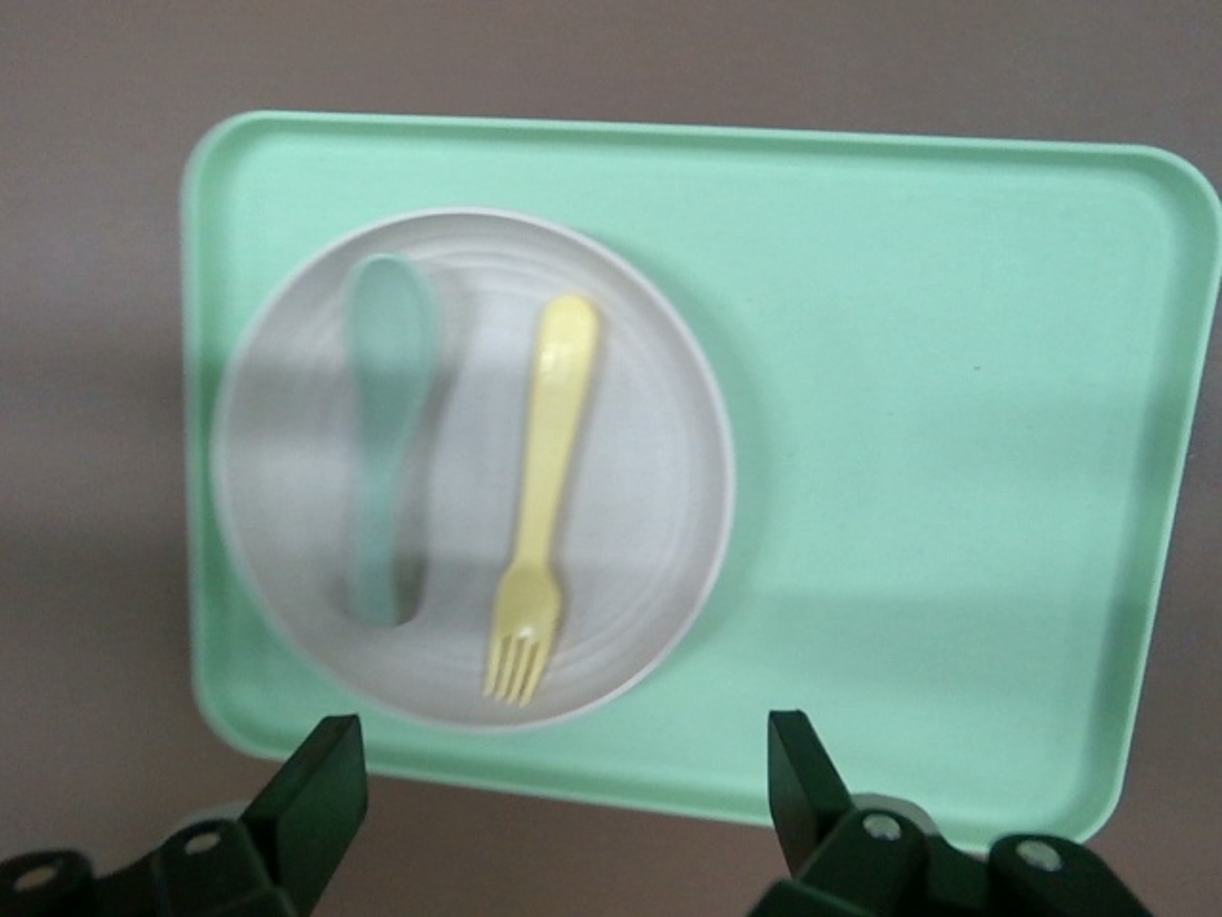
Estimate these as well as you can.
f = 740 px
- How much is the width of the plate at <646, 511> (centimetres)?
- 20.2 centimetres
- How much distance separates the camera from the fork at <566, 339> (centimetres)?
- About 27.8 centimetres.
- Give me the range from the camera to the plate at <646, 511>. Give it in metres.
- Estimated at 0.290 metres.
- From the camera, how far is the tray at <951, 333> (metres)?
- I'd say 0.268 metres.
